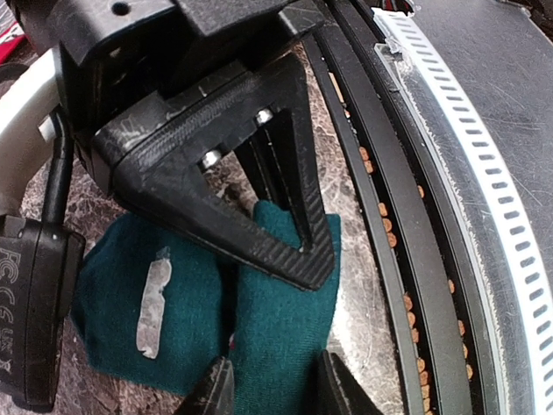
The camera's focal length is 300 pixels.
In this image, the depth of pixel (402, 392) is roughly 11.5 centimeters.
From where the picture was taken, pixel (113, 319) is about 11.0 centimeters away.
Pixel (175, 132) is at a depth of 6.7 centimeters.
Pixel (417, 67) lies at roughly 20.7 centimeters from the camera.
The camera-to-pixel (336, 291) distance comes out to 11.0 centimeters.
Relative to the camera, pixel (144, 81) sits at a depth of 6.5 centimeters.
